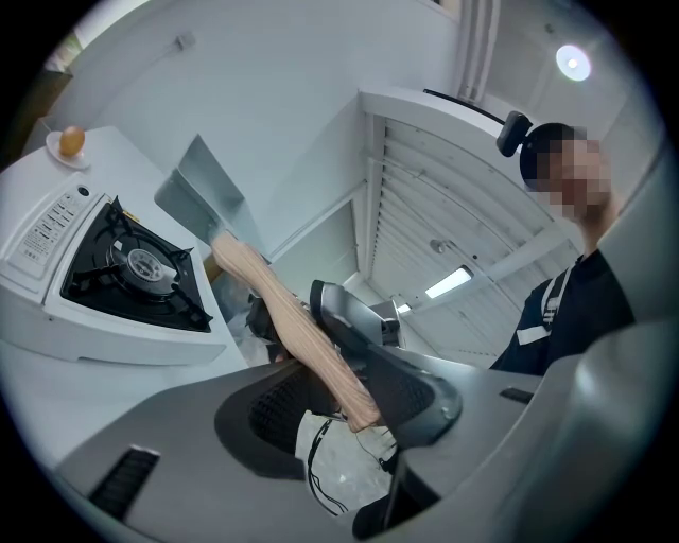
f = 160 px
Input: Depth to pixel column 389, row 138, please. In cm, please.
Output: 147.7 centimeters.
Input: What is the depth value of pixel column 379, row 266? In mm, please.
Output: 4617 millimeters.
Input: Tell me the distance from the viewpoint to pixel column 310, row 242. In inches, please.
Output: 98.3 inches.
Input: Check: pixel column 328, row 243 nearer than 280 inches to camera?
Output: Yes.
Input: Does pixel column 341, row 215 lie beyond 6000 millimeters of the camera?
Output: No.
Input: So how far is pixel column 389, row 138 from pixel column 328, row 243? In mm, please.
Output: 1916 millimeters.
